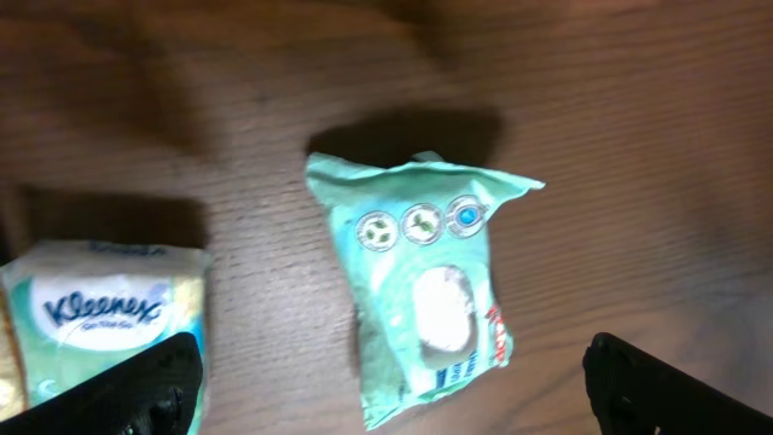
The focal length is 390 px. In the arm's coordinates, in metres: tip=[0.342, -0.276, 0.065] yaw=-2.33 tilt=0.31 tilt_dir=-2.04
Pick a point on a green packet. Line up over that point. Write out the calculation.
Green packet: at (408, 210)
Going straight down, the gripper lands at: (347, 268)
Gap right in the picture ≈ 0.018 m
Gap up in the picture ≈ 0.023 m
Picture right, in the arm's axes = (cos(yaw), sin(yaw)) = (cos(-2.33), sin(-2.33)) = (-0.688, -0.725)
Picture up, in the arm's axes = (-sin(yaw), cos(yaw)) = (0.725, -0.688)
Move = gap right × picture right + gap up × picture up = 0.018 × (-0.688, -0.725) + 0.023 × (0.725, -0.688) = (0.004, -0.029) m
New position = tip + move = (0.342, -0.276) + (0.004, -0.029) = (0.346, -0.305) m
Distance to move = √(0.004² + (-0.029)²) = 0.029 m
Lined up before moving (within 0.02 m)? 0.029 ≥ 0.02, so no
